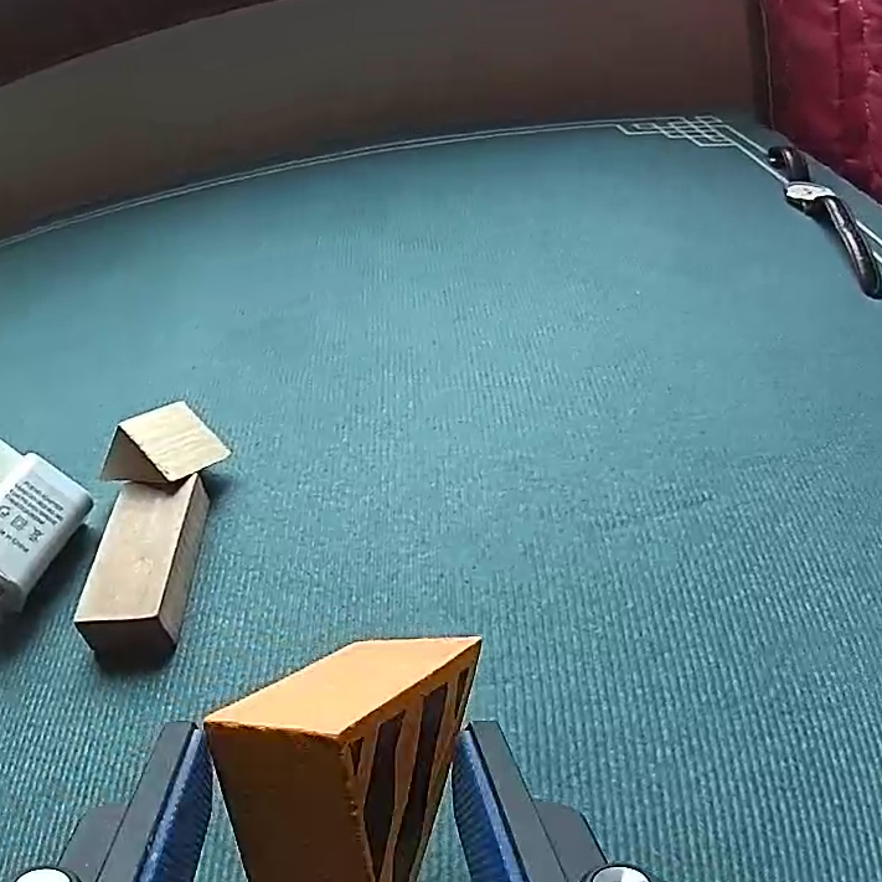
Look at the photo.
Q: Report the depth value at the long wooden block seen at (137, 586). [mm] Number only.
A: 209
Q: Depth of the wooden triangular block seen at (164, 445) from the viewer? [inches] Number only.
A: 9.5
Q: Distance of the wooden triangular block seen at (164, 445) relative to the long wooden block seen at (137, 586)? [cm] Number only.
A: 5.3
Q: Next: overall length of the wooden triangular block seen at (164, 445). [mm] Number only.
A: 39
